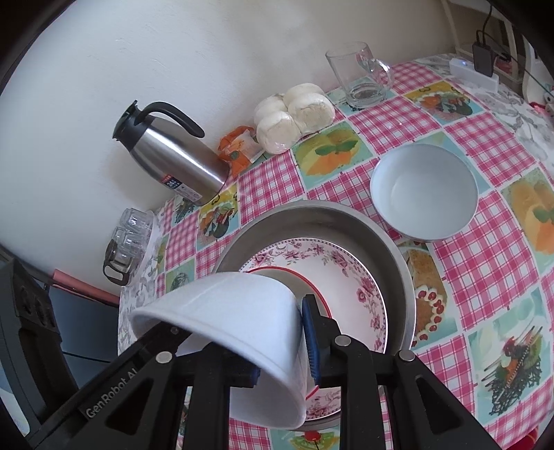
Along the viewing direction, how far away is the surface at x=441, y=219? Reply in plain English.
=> From where the picture was taken, the surface at x=441, y=219 is about 170 millimeters away.
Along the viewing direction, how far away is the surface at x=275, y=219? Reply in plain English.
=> From where the picture was taken, the surface at x=275, y=219 is about 247 millimeters away.
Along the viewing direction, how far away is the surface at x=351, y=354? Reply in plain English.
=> From where the picture was taken, the surface at x=351, y=354 is about 67 millimeters away.
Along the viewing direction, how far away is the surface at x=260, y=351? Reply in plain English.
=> From where the picture was taken, the surface at x=260, y=351 is about 70 millimeters away.
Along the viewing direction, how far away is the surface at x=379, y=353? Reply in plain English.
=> From where the picture was taken, the surface at x=379, y=353 is about 71 millimeters away.
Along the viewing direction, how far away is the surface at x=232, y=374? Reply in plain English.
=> From where the picture was taken, the surface at x=232, y=374 is about 63 millimeters away.
